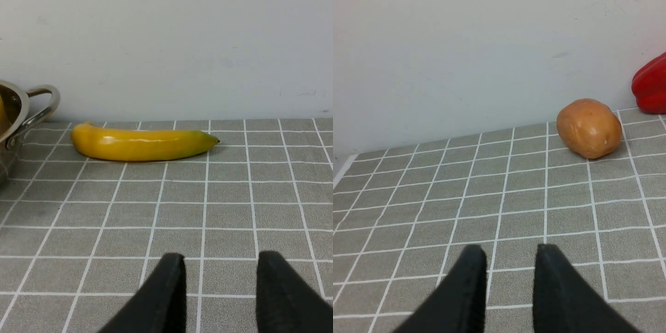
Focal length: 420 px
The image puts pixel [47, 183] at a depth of 47.2 centimetres.
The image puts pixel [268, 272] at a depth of 10.0 centimetres.
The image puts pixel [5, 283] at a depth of 35.3 centimetres.
